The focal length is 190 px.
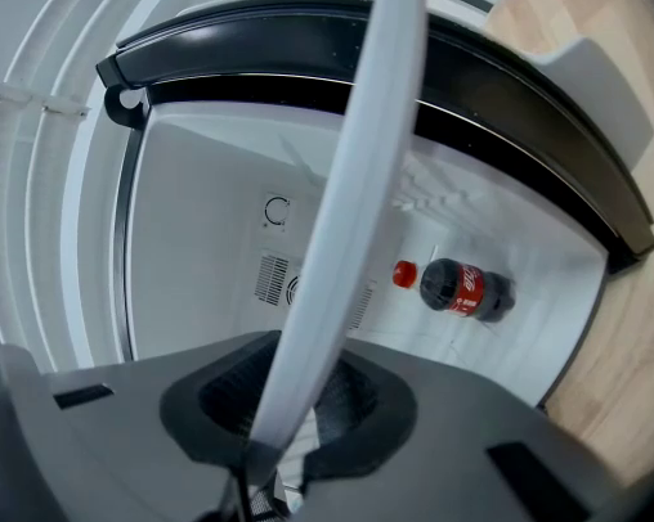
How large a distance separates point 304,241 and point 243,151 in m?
0.178

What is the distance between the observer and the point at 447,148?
0.086m

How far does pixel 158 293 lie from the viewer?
153 millimetres

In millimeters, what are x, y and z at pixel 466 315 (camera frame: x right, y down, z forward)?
(156, 63, 198)

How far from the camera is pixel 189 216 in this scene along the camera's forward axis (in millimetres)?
165

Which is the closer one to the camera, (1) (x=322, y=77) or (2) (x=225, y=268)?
(1) (x=322, y=77)

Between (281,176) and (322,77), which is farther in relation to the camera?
(281,176)

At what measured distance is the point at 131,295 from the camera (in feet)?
0.398

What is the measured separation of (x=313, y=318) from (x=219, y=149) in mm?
180

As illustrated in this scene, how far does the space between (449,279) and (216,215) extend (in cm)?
27.5

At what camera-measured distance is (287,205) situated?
29.5 centimetres

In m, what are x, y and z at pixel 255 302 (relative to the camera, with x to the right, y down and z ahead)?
(-0.129, 0.079, 0.339)

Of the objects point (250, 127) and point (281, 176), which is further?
point (281, 176)

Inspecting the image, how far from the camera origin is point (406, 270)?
203 mm

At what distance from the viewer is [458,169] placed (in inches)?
3.58

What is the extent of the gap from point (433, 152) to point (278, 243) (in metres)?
0.263

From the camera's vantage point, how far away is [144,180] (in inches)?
4.06

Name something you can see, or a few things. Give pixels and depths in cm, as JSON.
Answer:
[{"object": "cola bottle", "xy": [465, 289], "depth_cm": 18.6}]
